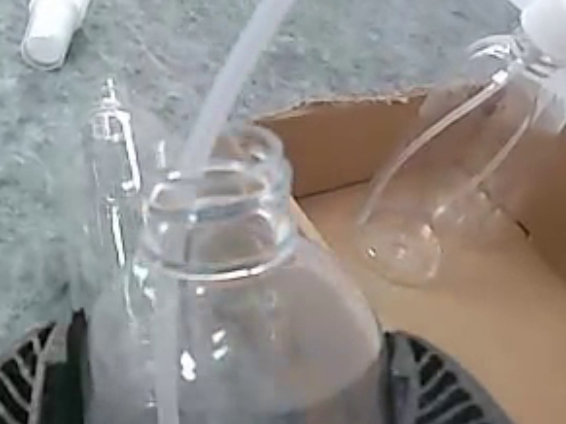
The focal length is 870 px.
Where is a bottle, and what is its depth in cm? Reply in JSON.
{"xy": [434, 197], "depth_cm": 34.0}
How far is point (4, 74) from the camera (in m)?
0.334
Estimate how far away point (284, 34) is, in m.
0.417
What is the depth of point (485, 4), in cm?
50.8
